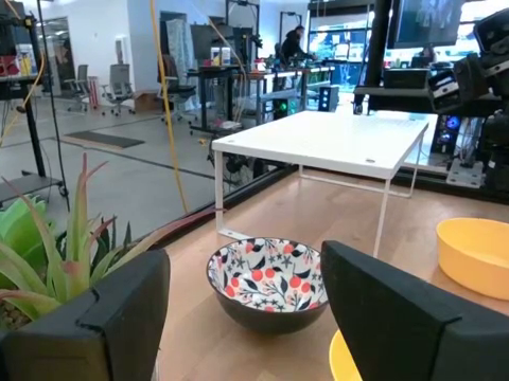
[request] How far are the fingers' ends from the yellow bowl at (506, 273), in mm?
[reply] 362 mm
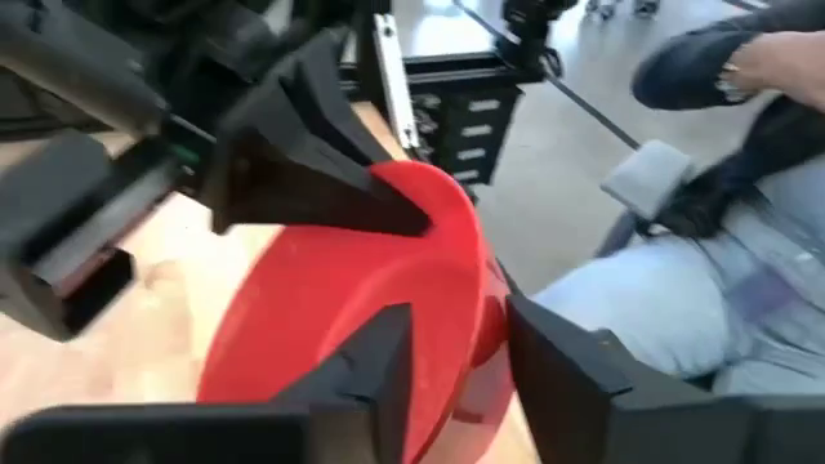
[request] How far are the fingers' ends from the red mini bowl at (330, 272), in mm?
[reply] 81 mm
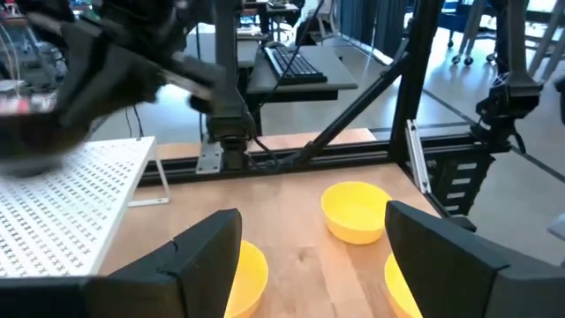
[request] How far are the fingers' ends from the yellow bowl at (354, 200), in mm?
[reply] 425 mm
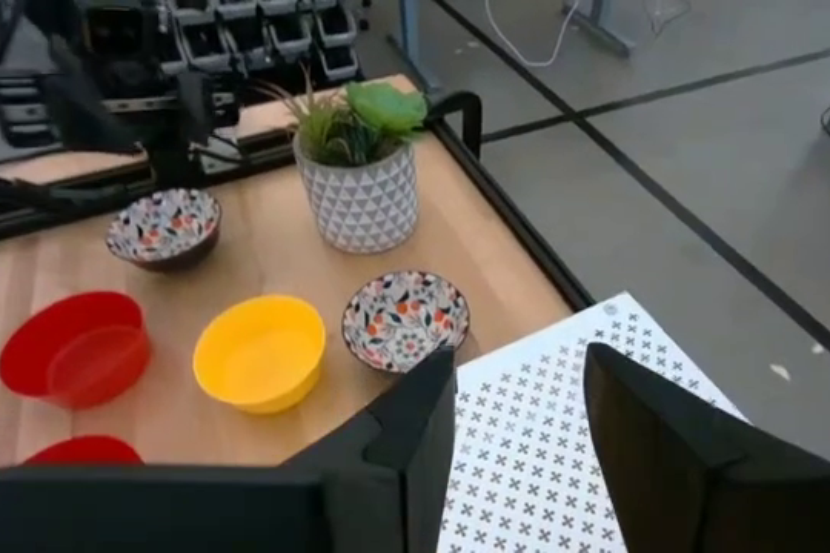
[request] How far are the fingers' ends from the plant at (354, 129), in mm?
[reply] 448 mm
